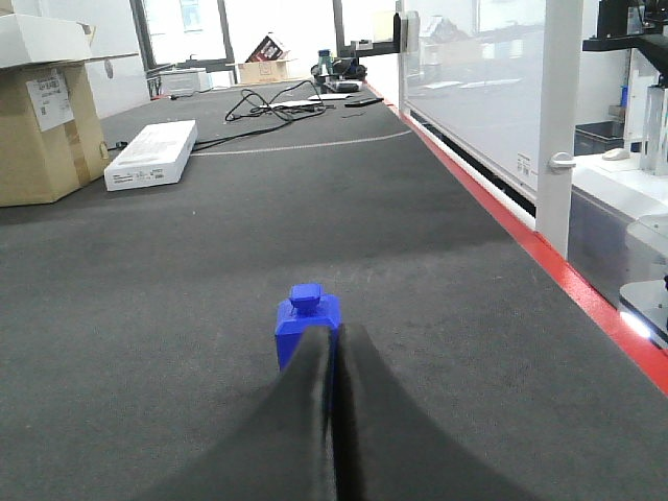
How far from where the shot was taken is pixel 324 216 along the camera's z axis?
0.797m

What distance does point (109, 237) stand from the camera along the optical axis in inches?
31.14

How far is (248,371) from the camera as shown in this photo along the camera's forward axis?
0.438 meters

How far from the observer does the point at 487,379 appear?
0.402 metres

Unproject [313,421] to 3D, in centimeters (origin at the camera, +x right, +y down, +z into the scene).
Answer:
(-0.3, 3.0, 8.3)

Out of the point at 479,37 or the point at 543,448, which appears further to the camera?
the point at 479,37

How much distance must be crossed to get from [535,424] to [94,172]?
3.523 feet

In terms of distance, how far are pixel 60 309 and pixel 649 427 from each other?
1.854 ft

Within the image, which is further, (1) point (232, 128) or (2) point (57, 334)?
(1) point (232, 128)

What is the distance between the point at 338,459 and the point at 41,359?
1.582 feet

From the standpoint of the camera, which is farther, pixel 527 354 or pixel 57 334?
pixel 57 334

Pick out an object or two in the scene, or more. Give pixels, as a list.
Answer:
- glass guard (470,74)

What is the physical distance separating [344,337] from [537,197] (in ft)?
2.010

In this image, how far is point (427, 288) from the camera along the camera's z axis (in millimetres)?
548

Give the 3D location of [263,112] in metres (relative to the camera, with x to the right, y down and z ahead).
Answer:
(-0.269, -0.461, 1.984)

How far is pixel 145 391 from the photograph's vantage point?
16.69 inches

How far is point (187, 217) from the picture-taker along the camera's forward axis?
0.851 m

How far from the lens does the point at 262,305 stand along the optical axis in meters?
0.546
